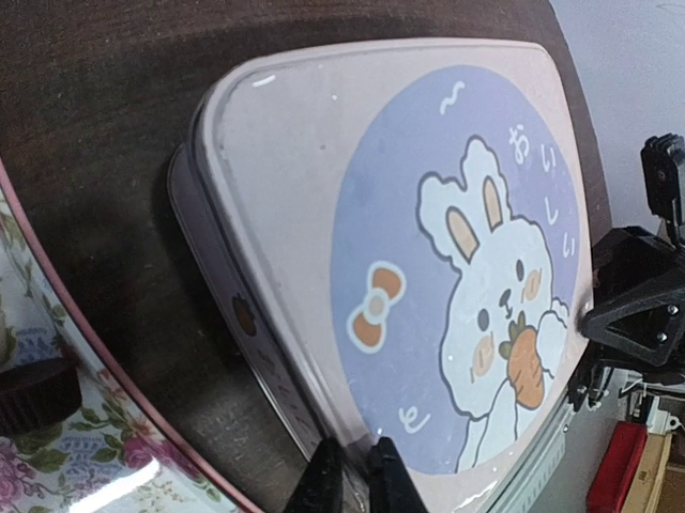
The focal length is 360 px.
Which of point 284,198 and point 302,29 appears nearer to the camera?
point 284,198

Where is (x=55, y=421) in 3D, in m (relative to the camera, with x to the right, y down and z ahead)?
(-0.080, 0.042, 0.069)

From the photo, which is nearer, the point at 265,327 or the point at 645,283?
the point at 265,327

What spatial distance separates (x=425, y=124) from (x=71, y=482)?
0.167 m

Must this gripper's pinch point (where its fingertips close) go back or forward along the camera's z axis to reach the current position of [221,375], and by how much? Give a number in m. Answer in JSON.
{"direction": "forward", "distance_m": 0.031}

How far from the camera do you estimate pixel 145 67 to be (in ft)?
0.339

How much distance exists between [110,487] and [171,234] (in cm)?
9.4

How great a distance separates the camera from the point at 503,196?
0.419 ft

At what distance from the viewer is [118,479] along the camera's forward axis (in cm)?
9.2

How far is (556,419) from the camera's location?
312 millimetres

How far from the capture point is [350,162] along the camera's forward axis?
0.086 metres

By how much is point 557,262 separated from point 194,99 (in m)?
0.177

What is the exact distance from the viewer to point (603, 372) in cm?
40.3

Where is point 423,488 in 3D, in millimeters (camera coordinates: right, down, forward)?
(25, 78, 108)

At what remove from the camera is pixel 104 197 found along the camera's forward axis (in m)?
0.099

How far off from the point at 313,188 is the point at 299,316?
1.14 inches

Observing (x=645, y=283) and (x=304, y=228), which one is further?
(x=645, y=283)

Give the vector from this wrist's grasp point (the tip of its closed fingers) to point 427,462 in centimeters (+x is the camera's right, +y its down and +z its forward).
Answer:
(2.5, 1.3, 1.5)

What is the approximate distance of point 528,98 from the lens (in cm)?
13.5

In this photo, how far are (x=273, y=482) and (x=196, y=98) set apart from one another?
159 millimetres

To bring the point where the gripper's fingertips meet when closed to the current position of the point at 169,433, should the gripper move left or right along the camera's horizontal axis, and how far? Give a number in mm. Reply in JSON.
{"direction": "left", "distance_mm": 59}

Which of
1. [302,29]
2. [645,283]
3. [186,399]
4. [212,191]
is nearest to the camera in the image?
[212,191]

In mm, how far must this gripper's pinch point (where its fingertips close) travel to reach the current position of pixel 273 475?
66

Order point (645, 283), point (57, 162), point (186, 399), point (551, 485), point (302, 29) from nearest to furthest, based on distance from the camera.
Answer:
1. point (57, 162)
2. point (186, 399)
3. point (302, 29)
4. point (645, 283)
5. point (551, 485)

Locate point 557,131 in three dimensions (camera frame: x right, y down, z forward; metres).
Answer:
(0.103, -0.068, 0.152)

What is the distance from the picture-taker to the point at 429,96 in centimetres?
10.1

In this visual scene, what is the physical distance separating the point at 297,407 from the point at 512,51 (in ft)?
0.524
